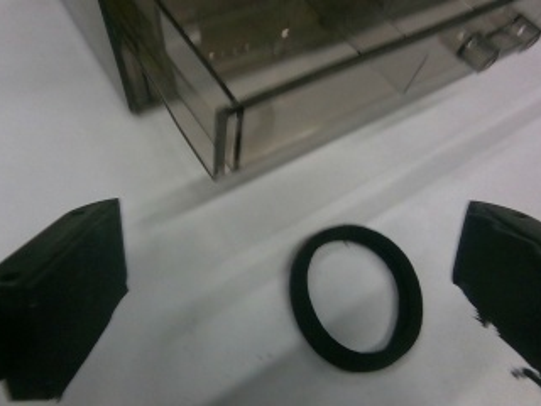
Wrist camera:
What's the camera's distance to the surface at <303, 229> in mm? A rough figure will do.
143 millimeters
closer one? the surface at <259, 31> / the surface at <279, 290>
The surface at <279, 290>
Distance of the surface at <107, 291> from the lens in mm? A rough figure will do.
84 millimeters
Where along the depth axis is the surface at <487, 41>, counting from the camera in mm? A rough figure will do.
130 millimeters
